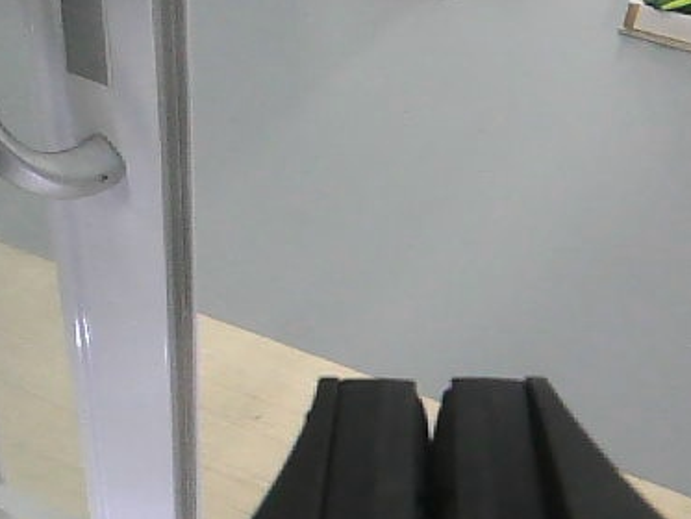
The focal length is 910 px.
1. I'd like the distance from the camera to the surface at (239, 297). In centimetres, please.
Approximately 156.0 cm.
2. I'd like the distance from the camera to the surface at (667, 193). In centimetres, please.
Approximately 190.7 cm.
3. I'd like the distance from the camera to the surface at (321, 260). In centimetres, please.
Approximately 164.5 cm.
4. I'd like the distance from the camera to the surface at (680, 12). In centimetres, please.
Approximately 247.2 cm.
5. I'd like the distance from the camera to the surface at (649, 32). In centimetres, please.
Approximately 252.3 cm.
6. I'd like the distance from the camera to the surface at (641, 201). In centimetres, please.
Approximately 188.0 cm.
